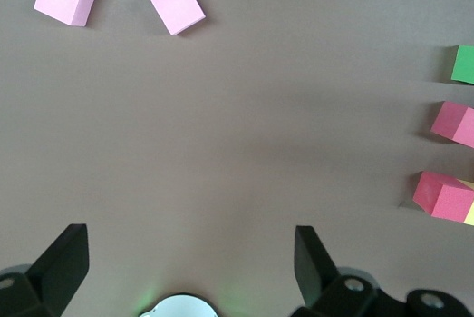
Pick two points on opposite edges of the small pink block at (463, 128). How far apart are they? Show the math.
Real span ≈ 5.7 cm
Endpoints: (459, 142), (471, 108)
Span in the image = √((471 - 459)² + (142 - 108)²) = 36 px
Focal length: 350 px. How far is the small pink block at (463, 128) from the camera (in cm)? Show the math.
Distance from the camera = focal length × real span / span in the image = 350 × 5.7 / 36 = 55.4 cm
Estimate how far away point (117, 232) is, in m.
0.69
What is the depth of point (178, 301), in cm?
70.4
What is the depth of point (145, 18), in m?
0.60
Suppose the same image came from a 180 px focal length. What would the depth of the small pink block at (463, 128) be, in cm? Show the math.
Distance from the camera = focal length × real span / span in the image = 180 × 5.7 / 36 = 28.5 cm
